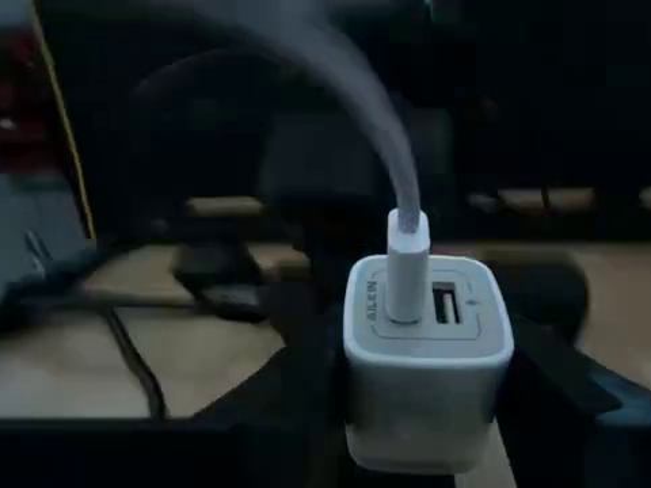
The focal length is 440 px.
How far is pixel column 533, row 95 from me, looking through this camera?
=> 53.7cm
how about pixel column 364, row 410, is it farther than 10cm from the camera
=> No
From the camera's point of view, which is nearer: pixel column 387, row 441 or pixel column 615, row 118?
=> Pixel column 387, row 441
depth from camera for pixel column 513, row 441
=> 7.9cm
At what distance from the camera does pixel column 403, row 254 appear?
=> 7.8cm
